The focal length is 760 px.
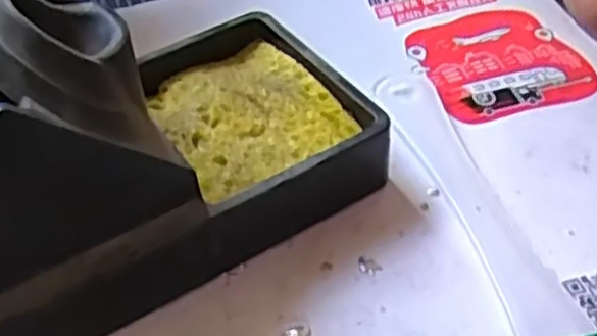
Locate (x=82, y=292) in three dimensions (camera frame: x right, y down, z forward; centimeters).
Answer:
(-5.3, 3.1, 18.3)

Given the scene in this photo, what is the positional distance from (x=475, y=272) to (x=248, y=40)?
0.10 metres

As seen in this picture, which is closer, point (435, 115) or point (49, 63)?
point (49, 63)

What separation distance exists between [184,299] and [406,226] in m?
0.07

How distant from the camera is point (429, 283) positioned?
0.692 ft

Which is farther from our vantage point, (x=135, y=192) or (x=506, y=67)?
(x=506, y=67)

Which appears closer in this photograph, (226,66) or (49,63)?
(49,63)

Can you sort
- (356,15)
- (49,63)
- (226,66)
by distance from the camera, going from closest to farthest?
(49,63) < (226,66) < (356,15)

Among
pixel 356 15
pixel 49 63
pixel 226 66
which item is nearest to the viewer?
pixel 49 63

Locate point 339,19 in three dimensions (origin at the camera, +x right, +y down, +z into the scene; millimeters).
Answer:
(15, -56, 291)

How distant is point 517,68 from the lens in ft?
0.89

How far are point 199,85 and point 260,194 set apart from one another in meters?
0.05

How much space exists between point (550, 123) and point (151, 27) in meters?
0.15

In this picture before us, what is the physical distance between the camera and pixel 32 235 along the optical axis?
17.0 centimetres

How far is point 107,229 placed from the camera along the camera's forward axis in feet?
0.60

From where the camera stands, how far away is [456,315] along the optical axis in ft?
0.66

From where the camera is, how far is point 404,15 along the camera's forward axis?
0.29 m

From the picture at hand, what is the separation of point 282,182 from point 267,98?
42 mm

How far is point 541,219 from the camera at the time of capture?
0.742 ft

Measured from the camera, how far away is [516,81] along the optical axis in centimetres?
26.7

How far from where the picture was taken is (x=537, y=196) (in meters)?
0.23

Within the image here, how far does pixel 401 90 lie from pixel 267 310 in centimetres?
9.7

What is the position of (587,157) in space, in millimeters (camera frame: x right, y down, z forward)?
(88, -3, 244)
